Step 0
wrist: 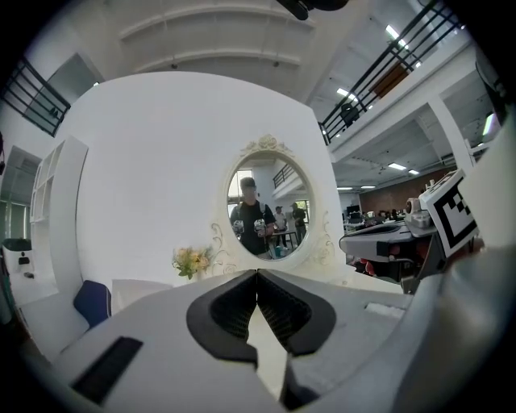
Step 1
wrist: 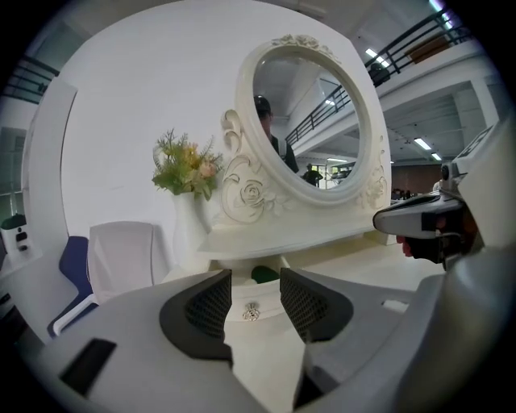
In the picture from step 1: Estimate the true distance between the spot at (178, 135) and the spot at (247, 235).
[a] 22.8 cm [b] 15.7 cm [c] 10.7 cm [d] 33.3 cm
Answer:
[d]
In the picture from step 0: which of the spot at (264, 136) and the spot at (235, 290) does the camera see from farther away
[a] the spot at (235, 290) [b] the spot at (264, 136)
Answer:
[b]
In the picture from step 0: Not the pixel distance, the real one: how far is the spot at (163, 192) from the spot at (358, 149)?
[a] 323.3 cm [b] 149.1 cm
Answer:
[a]
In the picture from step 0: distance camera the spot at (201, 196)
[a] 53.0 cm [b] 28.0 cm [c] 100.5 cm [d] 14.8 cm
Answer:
[a]
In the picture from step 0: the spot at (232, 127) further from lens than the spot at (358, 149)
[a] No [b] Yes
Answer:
[a]
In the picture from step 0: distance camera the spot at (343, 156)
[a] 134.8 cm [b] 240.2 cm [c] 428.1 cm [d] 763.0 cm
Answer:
[b]
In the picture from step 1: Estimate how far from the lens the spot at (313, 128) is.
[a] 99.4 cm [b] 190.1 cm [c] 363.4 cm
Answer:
[c]
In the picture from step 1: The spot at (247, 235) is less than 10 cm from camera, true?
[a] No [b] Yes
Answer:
[a]
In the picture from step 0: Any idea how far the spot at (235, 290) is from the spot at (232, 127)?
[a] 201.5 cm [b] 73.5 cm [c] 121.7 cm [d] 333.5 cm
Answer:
[b]
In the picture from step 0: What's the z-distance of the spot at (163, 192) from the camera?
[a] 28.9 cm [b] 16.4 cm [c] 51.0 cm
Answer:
[c]
